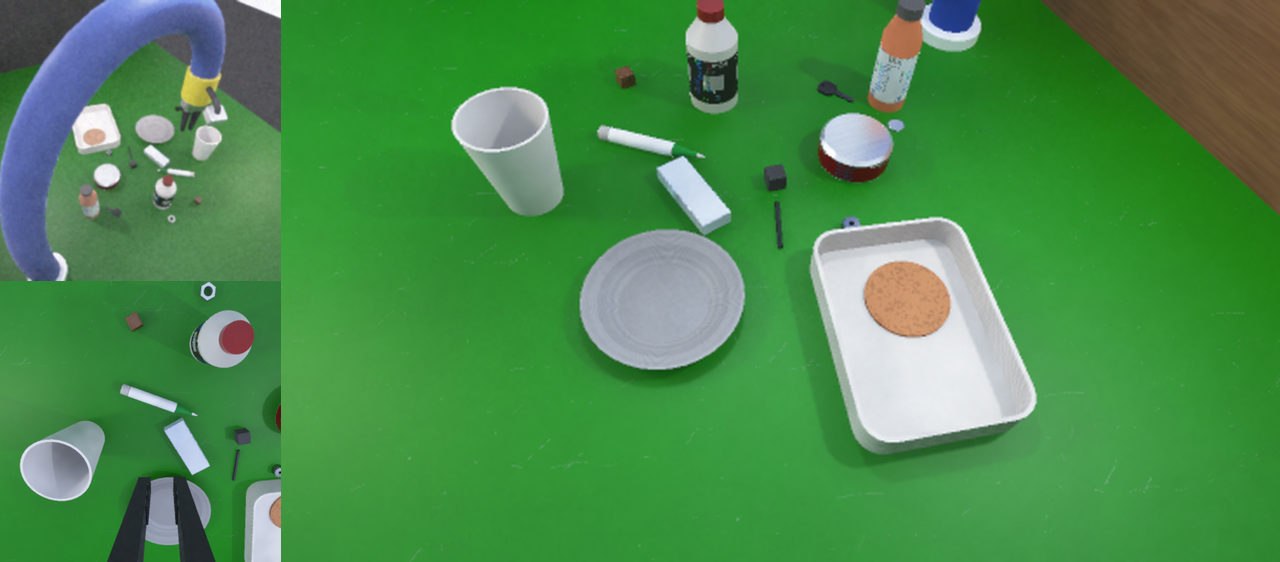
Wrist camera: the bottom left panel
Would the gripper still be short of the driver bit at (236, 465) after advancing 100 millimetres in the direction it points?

yes

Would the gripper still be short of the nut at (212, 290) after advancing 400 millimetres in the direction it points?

no

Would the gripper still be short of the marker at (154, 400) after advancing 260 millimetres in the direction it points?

no

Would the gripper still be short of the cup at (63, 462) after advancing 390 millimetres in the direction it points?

no

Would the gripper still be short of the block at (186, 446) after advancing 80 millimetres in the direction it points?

yes

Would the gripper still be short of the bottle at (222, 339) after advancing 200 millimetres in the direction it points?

no

